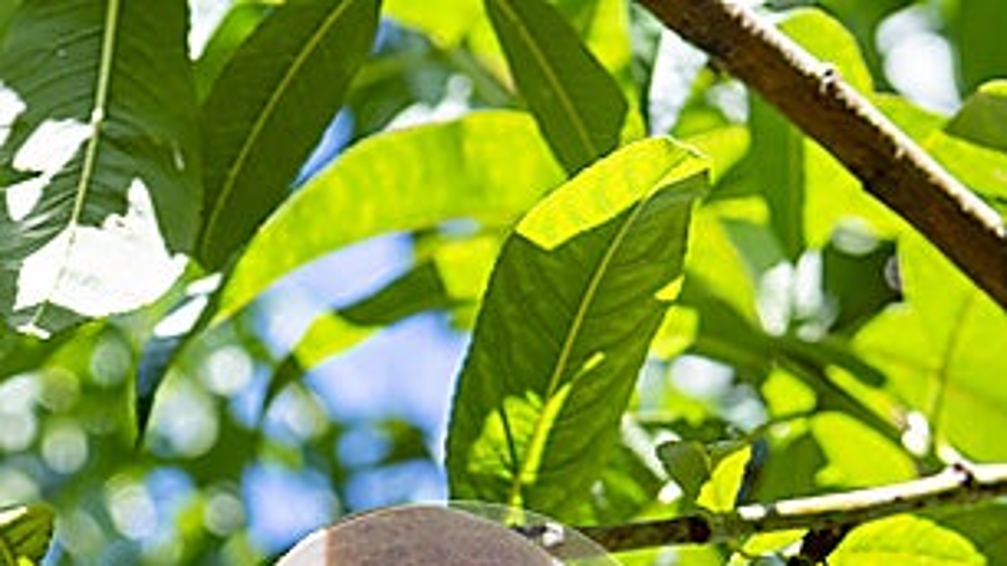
width (the green leaf at x=570, y=327) (cm):
2.8
camera-to-green leaf at x=570, y=327 distance (cm):
63.5
